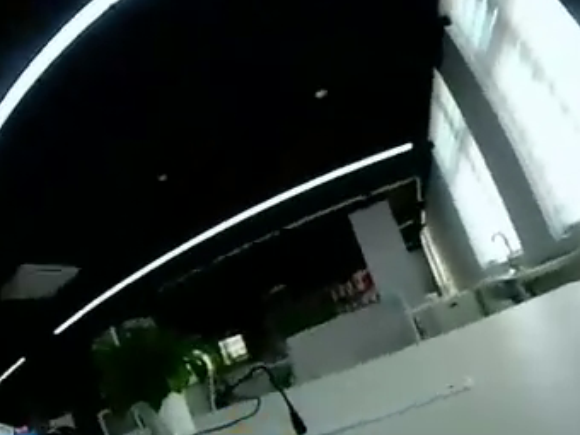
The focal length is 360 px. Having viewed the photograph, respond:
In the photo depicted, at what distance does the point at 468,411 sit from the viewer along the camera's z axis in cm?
29.6

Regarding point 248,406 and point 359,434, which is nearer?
point 359,434

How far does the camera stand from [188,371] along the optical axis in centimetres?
85.7

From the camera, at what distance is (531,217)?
6.300ft

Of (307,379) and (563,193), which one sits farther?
(563,193)

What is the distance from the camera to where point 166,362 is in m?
0.829

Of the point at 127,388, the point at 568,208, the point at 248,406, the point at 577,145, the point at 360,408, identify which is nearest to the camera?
the point at 360,408

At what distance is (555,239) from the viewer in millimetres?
1654

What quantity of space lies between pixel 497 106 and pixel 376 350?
5.816 feet

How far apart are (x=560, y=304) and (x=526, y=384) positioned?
0.435 meters

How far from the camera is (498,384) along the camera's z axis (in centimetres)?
33.0

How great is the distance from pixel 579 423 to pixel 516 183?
2.261 metres

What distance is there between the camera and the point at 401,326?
3.477ft

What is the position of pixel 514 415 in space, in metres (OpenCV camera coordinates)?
(0.190, 0.173, 0.237)

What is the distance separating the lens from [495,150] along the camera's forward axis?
7.178 ft

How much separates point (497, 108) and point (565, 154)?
669 mm

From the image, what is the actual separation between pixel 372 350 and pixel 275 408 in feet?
1.438

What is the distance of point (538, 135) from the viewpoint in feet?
5.343

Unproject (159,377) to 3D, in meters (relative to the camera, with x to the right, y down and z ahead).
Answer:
(-0.355, 0.367, 0.811)

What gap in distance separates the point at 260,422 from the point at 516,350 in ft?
1.705

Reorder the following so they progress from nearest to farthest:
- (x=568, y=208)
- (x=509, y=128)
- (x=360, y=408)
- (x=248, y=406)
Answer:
1. (x=360, y=408)
2. (x=248, y=406)
3. (x=568, y=208)
4. (x=509, y=128)

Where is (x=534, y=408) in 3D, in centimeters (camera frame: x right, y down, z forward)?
(20.6, 16.4, 22.8)
